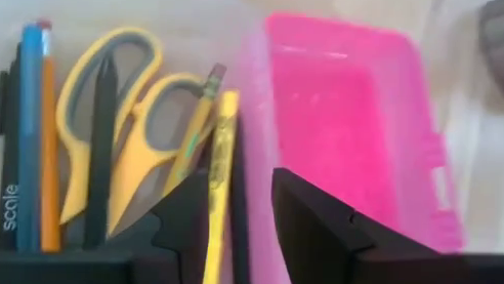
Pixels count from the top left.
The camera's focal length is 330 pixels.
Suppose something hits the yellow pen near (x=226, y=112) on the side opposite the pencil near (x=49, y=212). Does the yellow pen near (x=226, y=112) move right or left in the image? left
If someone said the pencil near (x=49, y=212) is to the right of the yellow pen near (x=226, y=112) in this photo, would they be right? no
